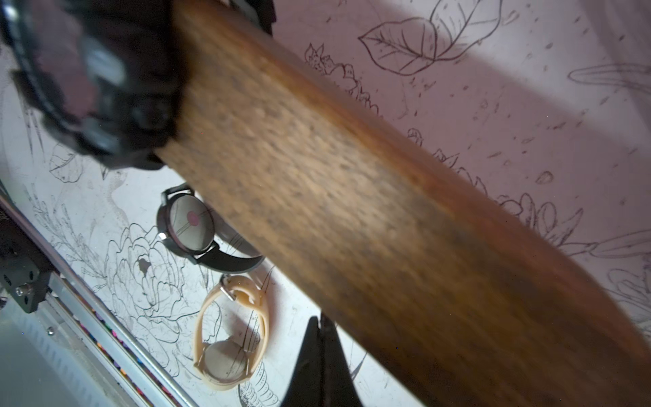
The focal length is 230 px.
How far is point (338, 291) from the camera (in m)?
0.061
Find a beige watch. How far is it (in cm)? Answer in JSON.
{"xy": [224, 363], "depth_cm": 16.1}
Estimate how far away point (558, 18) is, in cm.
10.0
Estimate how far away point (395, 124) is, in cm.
12.6
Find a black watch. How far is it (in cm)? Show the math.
Pixel: (184, 218)
Opposite edges: (162, 202), (238, 273)
Size in the image = sqrt((238 - 162)**2 + (273 - 202)**2) = 104 px
True size ~ 6.1 cm
Distance from the camera = focal length * true size / size in the image = 230 * 6.1 / 104 = 13.5 cm
